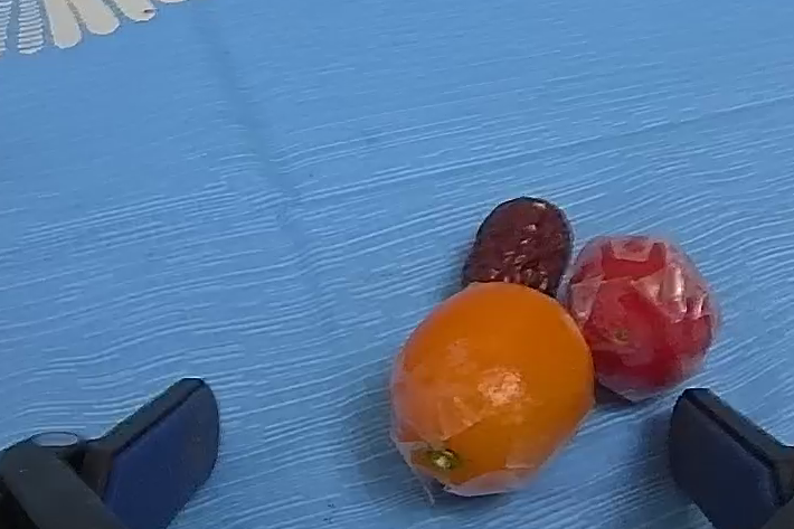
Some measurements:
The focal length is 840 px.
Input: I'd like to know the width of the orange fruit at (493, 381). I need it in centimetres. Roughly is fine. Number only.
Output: 4
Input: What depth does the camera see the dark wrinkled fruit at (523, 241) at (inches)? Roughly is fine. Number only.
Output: 7
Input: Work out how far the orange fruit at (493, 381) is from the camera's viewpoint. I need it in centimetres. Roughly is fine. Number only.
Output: 13
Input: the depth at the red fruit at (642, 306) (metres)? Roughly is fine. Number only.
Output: 0.15
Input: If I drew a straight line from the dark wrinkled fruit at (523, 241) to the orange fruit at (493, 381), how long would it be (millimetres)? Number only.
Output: 49
